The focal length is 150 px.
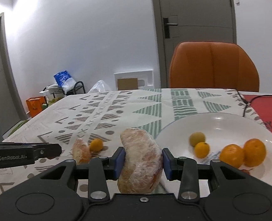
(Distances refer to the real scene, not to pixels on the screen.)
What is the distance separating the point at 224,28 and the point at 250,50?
420 millimetres

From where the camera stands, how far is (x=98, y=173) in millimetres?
75

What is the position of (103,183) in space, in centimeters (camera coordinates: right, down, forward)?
(-1.6, 3.4, 6.6)

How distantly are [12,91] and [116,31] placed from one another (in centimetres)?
207.0

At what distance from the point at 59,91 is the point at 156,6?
1614 millimetres

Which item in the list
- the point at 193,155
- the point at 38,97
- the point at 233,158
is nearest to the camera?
the point at 233,158

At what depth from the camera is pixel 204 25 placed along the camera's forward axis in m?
1.328

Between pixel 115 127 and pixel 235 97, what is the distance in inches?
13.76

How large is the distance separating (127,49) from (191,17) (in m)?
0.787

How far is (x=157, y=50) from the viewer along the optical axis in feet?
5.187

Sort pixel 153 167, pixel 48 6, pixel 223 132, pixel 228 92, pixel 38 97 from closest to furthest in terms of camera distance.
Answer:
pixel 153 167 → pixel 223 132 → pixel 228 92 → pixel 48 6 → pixel 38 97

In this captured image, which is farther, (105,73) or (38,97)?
(38,97)

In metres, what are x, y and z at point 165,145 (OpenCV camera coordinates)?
(0.045, 0.052, 0.227)

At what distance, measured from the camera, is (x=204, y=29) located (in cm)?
135.2

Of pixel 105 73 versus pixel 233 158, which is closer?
pixel 233 158

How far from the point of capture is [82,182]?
21.0 cm

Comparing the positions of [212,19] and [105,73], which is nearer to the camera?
[212,19]

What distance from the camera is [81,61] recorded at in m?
1.829

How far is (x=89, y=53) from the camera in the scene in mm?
1764

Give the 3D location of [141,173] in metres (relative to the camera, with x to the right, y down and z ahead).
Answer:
(0.004, 0.048, 0.110)

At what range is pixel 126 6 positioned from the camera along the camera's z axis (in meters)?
1.420

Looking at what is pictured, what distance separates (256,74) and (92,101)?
0.758 m

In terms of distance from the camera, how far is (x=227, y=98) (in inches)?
15.43
